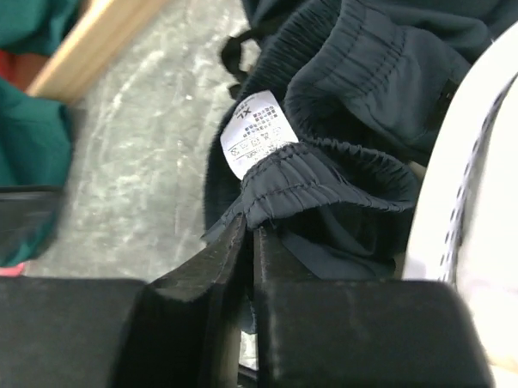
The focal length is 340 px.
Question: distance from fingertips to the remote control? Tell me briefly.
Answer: There isn't a remote control in this view.

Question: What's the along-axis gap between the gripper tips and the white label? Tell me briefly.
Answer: Looking down the gripper's axis, the fingertips are behind the white label by 5.1 cm.

